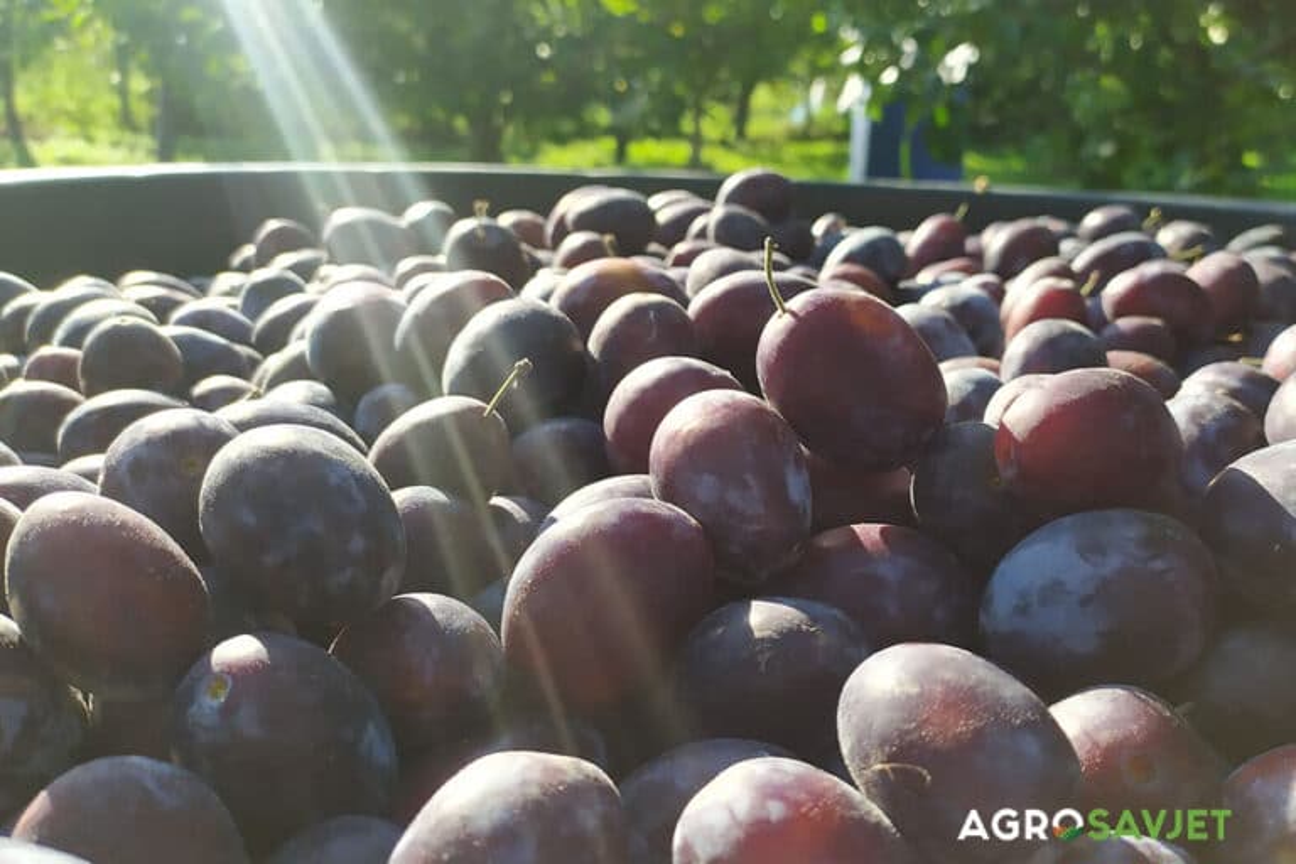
the plum @ (1101, 601) distance from viewpoint (cm): 34.1
estimated 3D distance, the plum @ (1101, 601) to the surface at (910, 684) (cm): 5.6
lens-to-surface at (539, 591) distance (cm): 34.3
the surface at (910, 684) depth (from camera) (cm): 30.3
